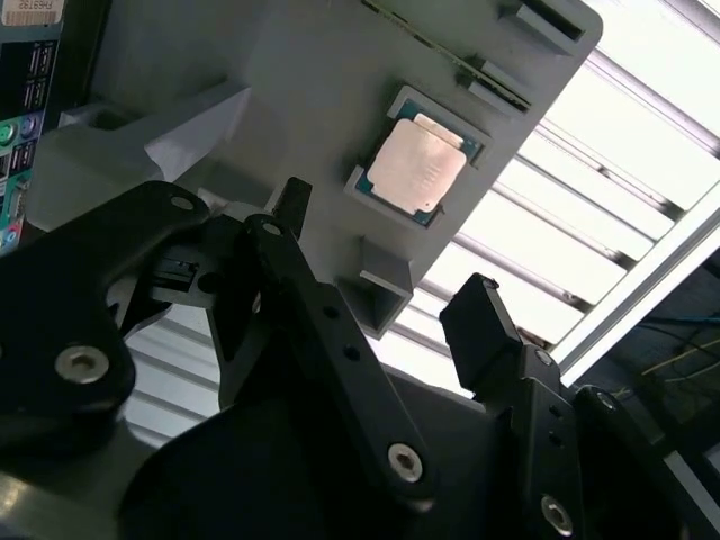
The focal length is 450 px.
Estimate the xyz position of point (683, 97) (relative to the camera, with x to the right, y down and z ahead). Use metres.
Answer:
(0.175, -0.092, 0.237)

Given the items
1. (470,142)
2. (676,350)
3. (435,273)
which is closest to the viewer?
(470,142)

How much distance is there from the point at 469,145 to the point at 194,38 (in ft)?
0.492

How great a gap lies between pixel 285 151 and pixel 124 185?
0.465ft

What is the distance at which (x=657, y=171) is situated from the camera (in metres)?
0.258

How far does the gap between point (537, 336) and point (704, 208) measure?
129 millimetres

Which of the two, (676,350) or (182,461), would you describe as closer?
(182,461)

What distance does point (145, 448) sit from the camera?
60mm

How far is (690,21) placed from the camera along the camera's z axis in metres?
0.220

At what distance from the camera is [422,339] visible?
1.048 feet

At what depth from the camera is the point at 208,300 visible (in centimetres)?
10.3

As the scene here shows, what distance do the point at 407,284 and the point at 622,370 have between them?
141.2 cm

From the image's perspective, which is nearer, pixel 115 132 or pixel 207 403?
pixel 115 132

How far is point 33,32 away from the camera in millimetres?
194

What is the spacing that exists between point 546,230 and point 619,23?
115 millimetres

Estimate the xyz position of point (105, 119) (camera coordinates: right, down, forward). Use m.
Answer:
(-0.132, -0.077, 0.229)

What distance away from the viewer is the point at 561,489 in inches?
2.79

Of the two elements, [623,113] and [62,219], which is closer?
[62,219]

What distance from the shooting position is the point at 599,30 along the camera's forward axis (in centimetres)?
21.1

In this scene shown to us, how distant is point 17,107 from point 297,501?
237 millimetres

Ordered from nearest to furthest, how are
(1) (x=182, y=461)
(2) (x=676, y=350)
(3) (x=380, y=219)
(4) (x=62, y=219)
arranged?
(1) (x=182, y=461), (4) (x=62, y=219), (3) (x=380, y=219), (2) (x=676, y=350)

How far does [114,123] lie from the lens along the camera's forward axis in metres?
0.236

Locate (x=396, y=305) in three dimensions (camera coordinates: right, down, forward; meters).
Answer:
(0.022, 0.021, 0.253)
